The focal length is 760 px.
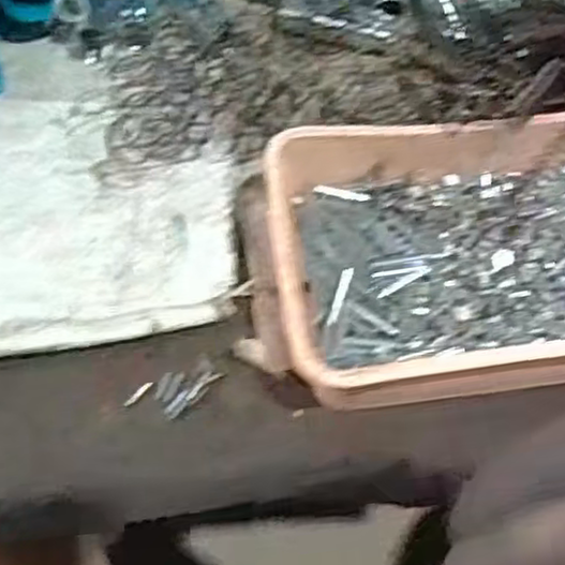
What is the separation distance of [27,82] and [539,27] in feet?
1.01

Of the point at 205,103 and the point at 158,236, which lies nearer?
the point at 158,236

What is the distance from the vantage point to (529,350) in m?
0.33

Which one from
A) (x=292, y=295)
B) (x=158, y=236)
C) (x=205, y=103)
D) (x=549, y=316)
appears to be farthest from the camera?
(x=205, y=103)

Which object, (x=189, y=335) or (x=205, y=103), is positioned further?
(x=205, y=103)

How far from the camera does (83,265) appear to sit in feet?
1.23

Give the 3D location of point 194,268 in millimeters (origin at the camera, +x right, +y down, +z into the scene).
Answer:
(-42, -6, 375)

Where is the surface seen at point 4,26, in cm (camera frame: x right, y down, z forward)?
(-16.8, -15.5, 48.5)

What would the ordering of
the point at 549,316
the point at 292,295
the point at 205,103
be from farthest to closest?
the point at 205,103, the point at 549,316, the point at 292,295

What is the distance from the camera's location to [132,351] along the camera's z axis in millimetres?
347

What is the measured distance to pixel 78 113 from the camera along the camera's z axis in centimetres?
44.5

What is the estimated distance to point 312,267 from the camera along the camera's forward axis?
0.36m

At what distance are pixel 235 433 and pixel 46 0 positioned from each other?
0.28m

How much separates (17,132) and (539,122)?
283mm

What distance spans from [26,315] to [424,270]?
185 millimetres

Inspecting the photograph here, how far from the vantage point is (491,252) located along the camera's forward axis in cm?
37.1

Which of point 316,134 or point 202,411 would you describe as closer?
point 202,411

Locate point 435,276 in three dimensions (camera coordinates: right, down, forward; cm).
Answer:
(7.4, -0.3, 36.4)

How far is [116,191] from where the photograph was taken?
15.97 inches

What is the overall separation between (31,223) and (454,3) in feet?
0.97

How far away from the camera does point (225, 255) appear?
1.242 ft

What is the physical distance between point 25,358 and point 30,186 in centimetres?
11.0

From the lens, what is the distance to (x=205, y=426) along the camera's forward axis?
33.2cm
